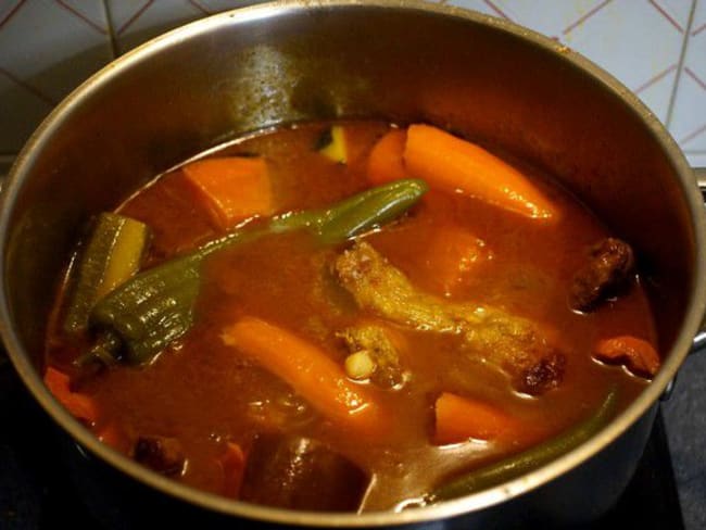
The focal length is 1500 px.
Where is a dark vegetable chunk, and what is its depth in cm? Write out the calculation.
Pixel: (301, 476)
Endpoints: (246, 465), (366, 488)
Apparent span = √((366 − 246)² + (488 − 465)²) = 122 px
Physical span ≈ 4.2 cm
Depth = focal length × physical span ÷ apparent span = 1500 × 4.2 ÷ 122 = 51.6 cm
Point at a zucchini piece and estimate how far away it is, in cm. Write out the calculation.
Pixel: (103, 265)
Endpoints: (64, 330), (131, 219)
Apparent span = √((131 − 64)² + (330 − 219)²) = 130 px
Physical span ≈ 5.2 cm
Depth = focal length × physical span ÷ apparent span = 1500 × 5.2 ÷ 130 = 60.0 cm
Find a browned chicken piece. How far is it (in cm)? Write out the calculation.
Pixel: (453, 318)
Endpoints: (336, 262), (562, 375)
Apparent span = √((562 − 336)² + (375 − 262)²) = 253 px
Physical span ≈ 9.8 cm
Depth = focal length × physical span ÷ apparent span = 1500 × 9.8 ÷ 253 = 58.1 cm
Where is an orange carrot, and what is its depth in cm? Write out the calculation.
Pixel: (306, 374)
Endpoints: (235, 324), (385, 428)
Apparent span = √((385 − 235)² + (428 − 324)²) = 183 px
Physical span ≈ 6.9 cm
Depth = focal length × physical span ÷ apparent span = 1500 × 6.9 ÷ 183 = 56.6 cm
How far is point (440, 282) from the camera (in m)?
0.60
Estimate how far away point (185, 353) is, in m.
0.58
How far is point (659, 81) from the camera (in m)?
0.66
